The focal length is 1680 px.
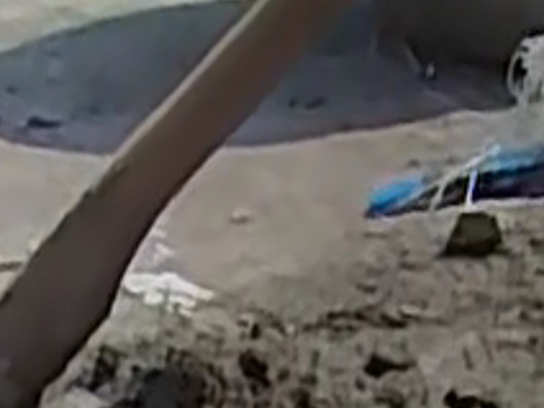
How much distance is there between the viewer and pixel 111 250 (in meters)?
0.96

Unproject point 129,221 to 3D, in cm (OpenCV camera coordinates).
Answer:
(-7.8, 1.0, 94.0)

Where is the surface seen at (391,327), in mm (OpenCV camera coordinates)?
(101, 104, 1421)

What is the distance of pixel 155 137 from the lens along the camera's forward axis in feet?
2.98

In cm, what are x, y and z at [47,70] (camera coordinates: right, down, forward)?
(-28.5, -17.0, 220.0)

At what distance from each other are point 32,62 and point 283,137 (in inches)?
15.88

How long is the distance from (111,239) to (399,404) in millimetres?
242

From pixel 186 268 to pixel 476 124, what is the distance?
517 mm

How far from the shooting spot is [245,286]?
5.041 feet

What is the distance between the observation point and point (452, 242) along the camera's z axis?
1.55 meters

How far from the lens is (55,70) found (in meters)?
2.21

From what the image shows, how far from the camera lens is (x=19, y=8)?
241.3 cm

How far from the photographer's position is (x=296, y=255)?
159.3 cm

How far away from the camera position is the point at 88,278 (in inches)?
38.47

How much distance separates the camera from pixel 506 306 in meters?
1.45
